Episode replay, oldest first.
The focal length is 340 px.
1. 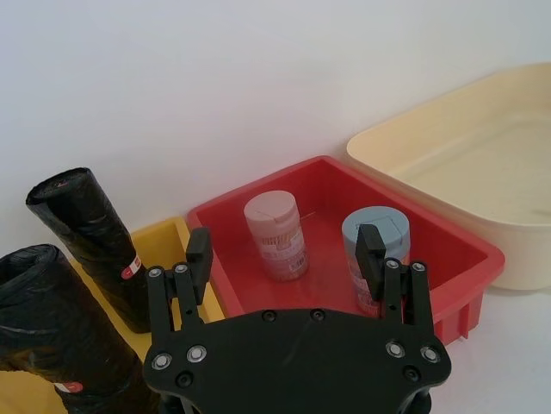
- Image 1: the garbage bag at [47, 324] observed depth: 170 millimetres.
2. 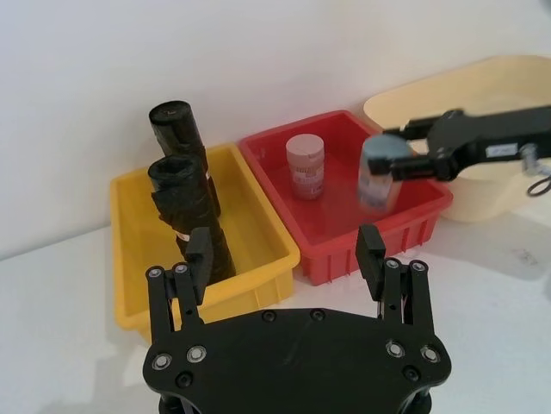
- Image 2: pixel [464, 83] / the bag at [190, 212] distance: 555 millimetres.
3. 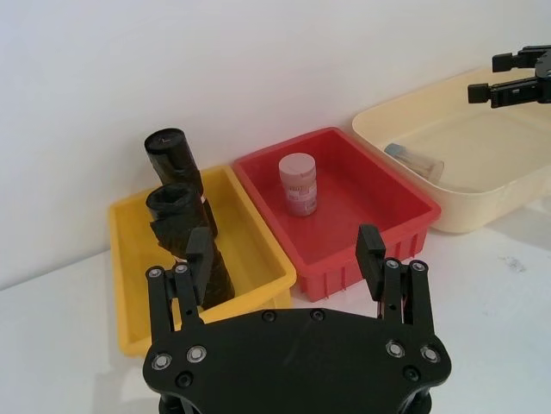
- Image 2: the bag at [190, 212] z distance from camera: 307 millimetres.
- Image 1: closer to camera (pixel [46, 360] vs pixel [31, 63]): Pixel [46, 360].
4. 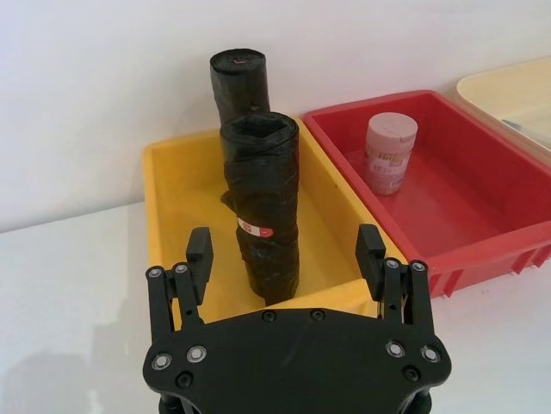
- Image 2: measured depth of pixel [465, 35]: 554 millimetres.
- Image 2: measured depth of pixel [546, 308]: 341 millimetres.
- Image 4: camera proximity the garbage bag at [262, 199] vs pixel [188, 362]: Pixel [188, 362].
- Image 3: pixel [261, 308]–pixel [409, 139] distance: 450 millimetres.
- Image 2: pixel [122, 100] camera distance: 390 millimetres.
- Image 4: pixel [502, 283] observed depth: 318 millimetres.
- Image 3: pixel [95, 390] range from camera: 348 millimetres.
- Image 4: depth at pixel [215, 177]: 397 millimetres.
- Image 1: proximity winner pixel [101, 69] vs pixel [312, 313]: Pixel [312, 313].
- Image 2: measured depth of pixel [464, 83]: 600 millimetres.
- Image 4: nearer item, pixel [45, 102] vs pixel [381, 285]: Pixel [381, 285].
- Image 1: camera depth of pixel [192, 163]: 357 millimetres.
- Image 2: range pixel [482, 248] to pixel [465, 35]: 372 millimetres.
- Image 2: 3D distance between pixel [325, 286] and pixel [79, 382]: 269 millimetres.
